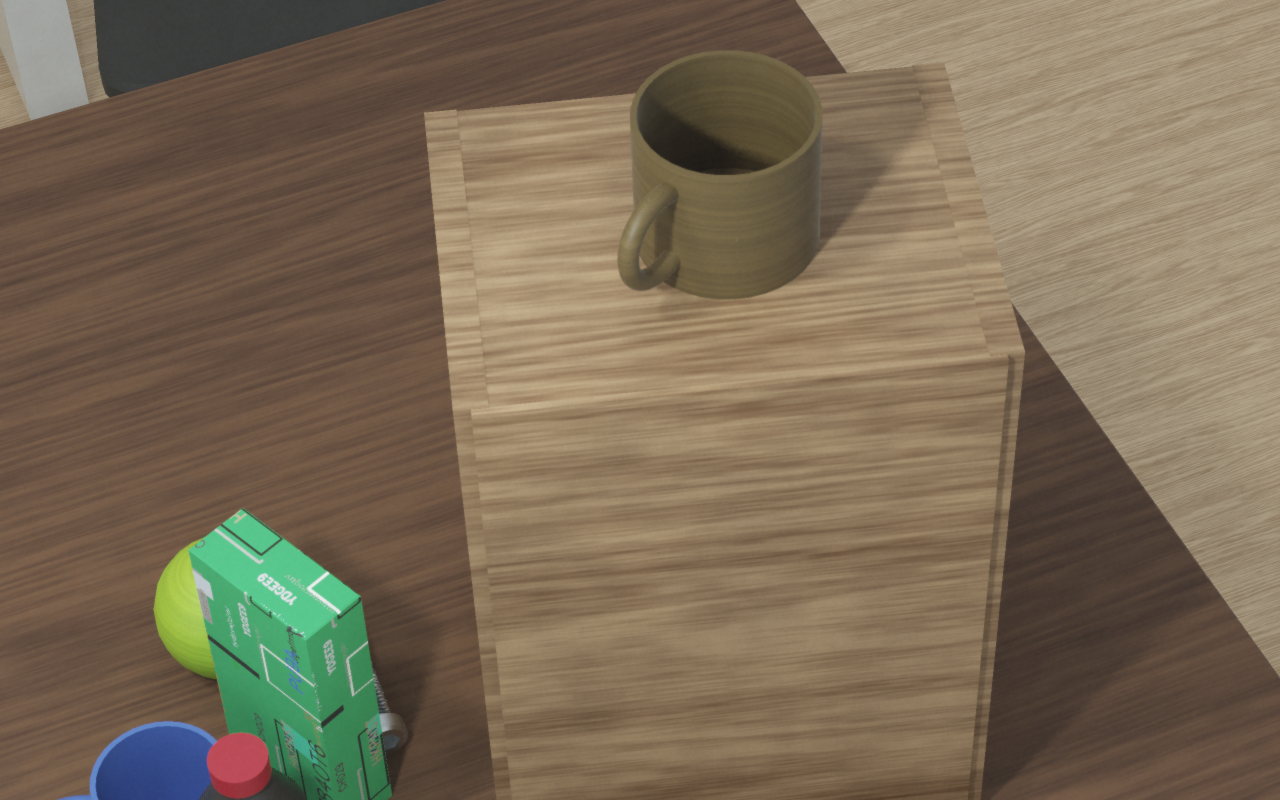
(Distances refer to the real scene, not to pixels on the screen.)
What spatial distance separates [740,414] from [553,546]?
12.0 cm

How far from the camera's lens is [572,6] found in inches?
81.47

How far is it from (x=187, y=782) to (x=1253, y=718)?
1.932 ft

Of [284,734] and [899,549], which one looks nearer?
[899,549]

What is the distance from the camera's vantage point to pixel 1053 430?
1789 millimetres

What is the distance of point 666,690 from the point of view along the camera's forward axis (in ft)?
4.88

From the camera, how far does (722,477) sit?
1.37 metres

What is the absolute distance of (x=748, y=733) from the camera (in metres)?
1.52

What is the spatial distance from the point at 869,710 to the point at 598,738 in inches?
5.53

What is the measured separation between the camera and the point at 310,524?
5.757 ft

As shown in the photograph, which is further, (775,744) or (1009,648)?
(1009,648)

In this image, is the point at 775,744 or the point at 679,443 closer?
the point at 679,443

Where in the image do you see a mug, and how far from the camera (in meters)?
(723, 213), 1.323 meters

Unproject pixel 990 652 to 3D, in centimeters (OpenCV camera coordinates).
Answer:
(17.8, 12.9, 150.0)

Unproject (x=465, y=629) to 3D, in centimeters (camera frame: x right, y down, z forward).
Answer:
(-10.1, 13.2, 169.8)

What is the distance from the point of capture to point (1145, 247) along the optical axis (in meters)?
2.95

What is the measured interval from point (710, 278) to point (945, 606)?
0.23m

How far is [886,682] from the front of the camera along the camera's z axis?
1503mm
